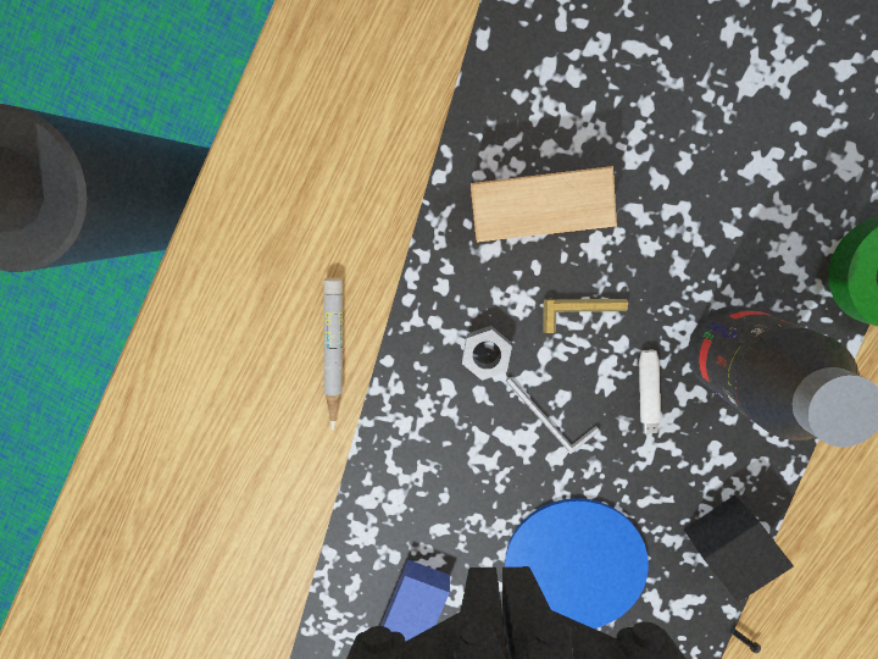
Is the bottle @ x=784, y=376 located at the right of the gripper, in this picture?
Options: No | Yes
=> Yes
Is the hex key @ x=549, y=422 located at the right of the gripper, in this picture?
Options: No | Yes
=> Yes
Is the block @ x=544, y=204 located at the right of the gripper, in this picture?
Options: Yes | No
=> Yes
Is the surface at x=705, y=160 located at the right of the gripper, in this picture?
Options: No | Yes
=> Yes
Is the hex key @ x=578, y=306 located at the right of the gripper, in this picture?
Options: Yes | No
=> Yes
